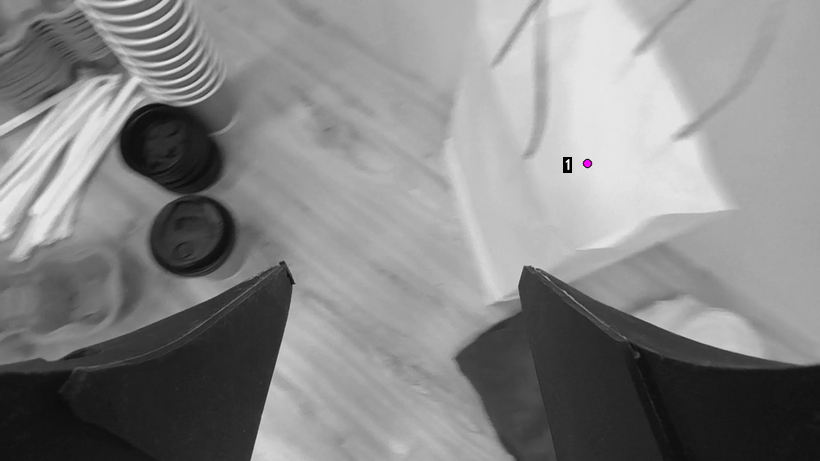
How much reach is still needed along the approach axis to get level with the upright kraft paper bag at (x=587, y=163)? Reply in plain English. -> Along the tool axis, the upright kraft paper bag at (x=587, y=163) sits beyond the tool tip by 5.5 in.
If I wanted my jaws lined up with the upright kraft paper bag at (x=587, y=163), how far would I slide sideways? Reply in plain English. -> The left-right offset of the upright kraft paper bag at (x=587, y=163) with respect to the end effector is 5.1 in right.
